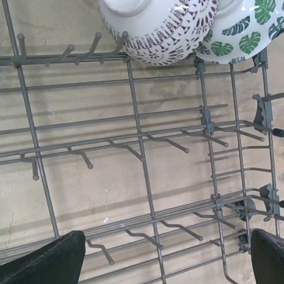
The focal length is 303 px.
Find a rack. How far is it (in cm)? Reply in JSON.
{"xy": [150, 175], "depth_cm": 39.2}
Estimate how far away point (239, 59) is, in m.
0.313
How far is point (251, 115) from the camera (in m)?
0.447
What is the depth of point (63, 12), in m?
0.331
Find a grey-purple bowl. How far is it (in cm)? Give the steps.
Position in the image: (165, 29)
Endpoints: (109, 31), (208, 31)
Apparent size = 208 - 109 = 99 px
Real size: about 8.7 cm
Depth = focal length * real size / apparent size = 303 * 8.7 / 99 = 26.6 cm
